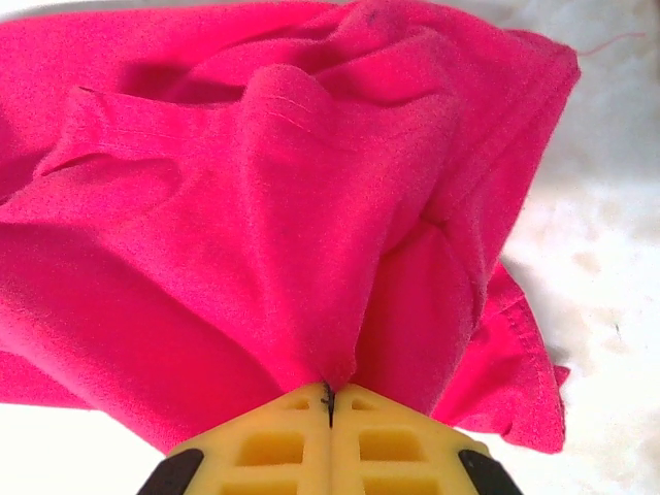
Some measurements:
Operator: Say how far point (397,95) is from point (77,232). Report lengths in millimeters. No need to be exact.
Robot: Around 136 mm
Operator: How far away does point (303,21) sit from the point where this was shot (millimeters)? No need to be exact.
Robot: Around 172 mm
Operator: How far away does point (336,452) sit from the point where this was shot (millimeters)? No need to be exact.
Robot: Around 63 mm
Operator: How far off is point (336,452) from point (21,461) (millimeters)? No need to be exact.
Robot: Around 271 mm
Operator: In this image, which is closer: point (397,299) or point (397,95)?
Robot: Point (397,299)
